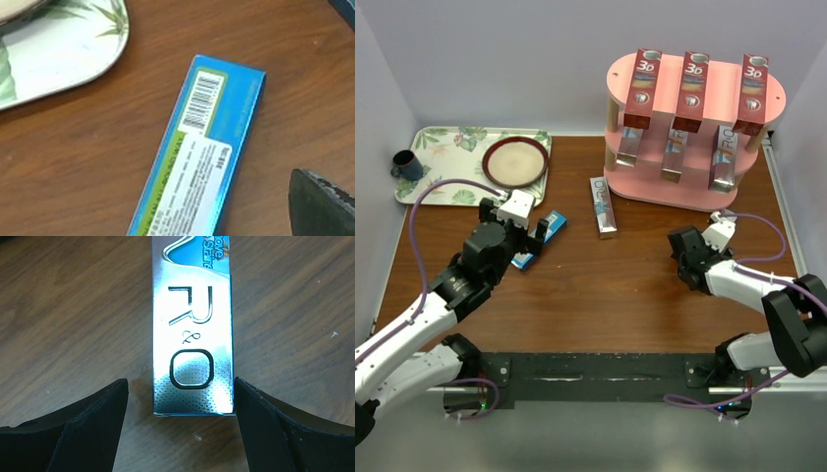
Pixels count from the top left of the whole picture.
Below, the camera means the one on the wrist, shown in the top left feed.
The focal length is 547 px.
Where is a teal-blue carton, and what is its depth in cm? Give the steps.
Position in the image: (179, 219)
Edge pixels: (139, 199), (218, 229)
Span in pixels = sqrt((218 - 139)**2 + (229 - 199)**2) = 85 px
Physical span ~ 4.8 cm
Depth = focal length * physical span / span in pixels = 547 * 4.8 / 85 = 30.9 cm
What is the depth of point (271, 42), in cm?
39.9
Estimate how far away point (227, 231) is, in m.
0.343
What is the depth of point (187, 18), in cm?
42.0
